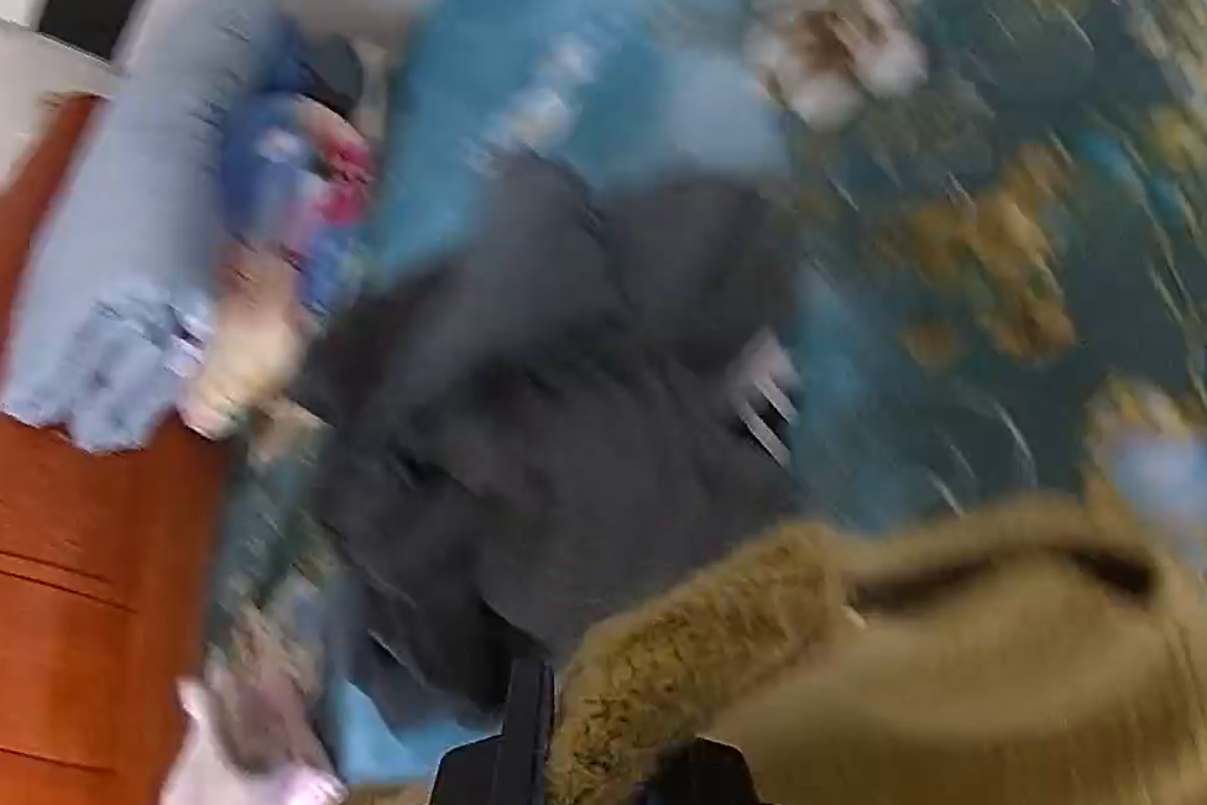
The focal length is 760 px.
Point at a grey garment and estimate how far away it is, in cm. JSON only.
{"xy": [538, 448], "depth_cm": 38.3}
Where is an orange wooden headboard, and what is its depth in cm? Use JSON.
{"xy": [30, 583], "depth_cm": 97.1}
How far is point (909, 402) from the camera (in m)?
0.342
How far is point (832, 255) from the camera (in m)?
0.400
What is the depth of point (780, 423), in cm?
39.2
